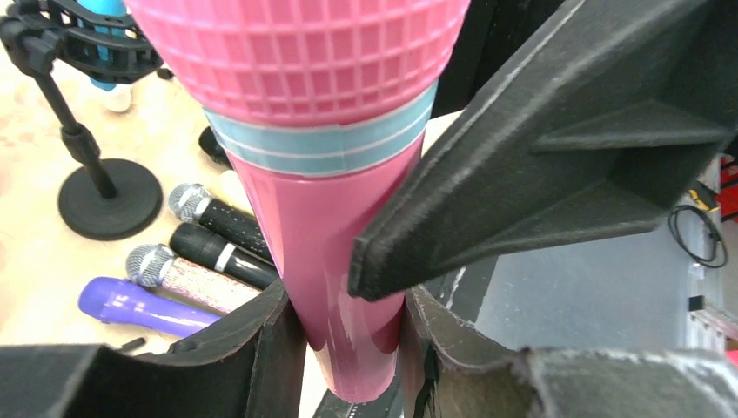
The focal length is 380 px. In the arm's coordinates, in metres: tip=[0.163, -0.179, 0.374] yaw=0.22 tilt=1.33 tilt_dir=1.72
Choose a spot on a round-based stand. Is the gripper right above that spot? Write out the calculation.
Round-based stand: at (106, 219)
Spot straight below the gripper: (355, 272)
Gap right in the picture: about -0.228 m
Gap up in the picture: about 0.149 m
Picture right, in the arm's axes = (cos(yaw), sin(yaw)) = (cos(0.22), sin(0.22)) = (0.976, 0.218)
Picture up, in the arm's axes = (-sin(yaw), cos(yaw)) = (-0.218, 0.976)
Move = gap right * picture right + gap up * picture up = -0.228 * (0.976, 0.218) + 0.149 * (-0.218, 0.976) = (-0.255, 0.096) m
Goal = tip + move = (0.163, -0.179) + (-0.255, 0.096) = (-0.092, -0.083) m
Distance to move = sqrt((-0.255)^2 + 0.096^2) = 0.272 m
Lined up (within 0.02 m)? 0.272 >= 0.02, so no
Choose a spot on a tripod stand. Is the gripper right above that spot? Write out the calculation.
Tripod stand: at (111, 196)
Spot straight below the gripper: (355, 272)
Gap right in the picture: about -0.230 m
Gap up in the picture: about 0.178 m
Picture right, in the arm's axes = (cos(yaw), sin(yaw)) = (cos(0.22), sin(0.22)) = (0.976, 0.218)
Picture up, in the arm's axes = (-sin(yaw), cos(yaw)) = (-0.218, 0.976)
Move = gap right * picture right + gap up * picture up = -0.230 * (0.976, 0.218) + 0.178 * (-0.218, 0.976) = (-0.263, 0.124) m
Goal = tip + move = (0.163, -0.179) + (-0.263, 0.124) = (-0.100, -0.055) m
Distance to move = sqrt((-0.263)^2 + 0.124^2) = 0.291 m
Lined up (within 0.02 m)? 0.291 >= 0.02, so no
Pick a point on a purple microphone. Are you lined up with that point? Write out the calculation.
Purple microphone: at (116, 302)
Spot straight below the gripper: (355, 272)
Gap right in the picture: about -0.182 m
Gap up in the picture: about 0.048 m (as if seen from straight overhead; perspective puts the point's pixel below the landing spot)
Picture right, in the arm's axes = (cos(yaw), sin(yaw)) = (cos(0.22), sin(0.22)) = (0.976, 0.218)
Picture up, in the arm's axes = (-sin(yaw), cos(yaw)) = (-0.218, 0.976)
Move = gap right * picture right + gap up * picture up = -0.182 * (0.976, 0.218) + 0.048 * (-0.218, 0.976) = (-0.188, 0.007) m
Goal = tip + move = (0.163, -0.179) + (-0.188, 0.007) = (-0.025, -0.172) m
Distance to move = sqrt((-0.188)^2 + 0.007^2) = 0.188 m
Lined up (within 0.02 m)? 0.188 >= 0.02, so no
